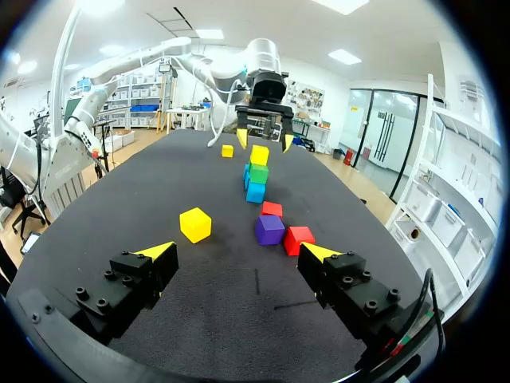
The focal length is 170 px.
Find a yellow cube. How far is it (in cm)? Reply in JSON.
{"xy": [195, 224], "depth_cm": 19.5}
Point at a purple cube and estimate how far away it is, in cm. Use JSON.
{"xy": [270, 230], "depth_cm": 21.0}
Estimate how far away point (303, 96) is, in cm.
412.7
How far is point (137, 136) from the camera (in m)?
3.32
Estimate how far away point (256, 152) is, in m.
0.32
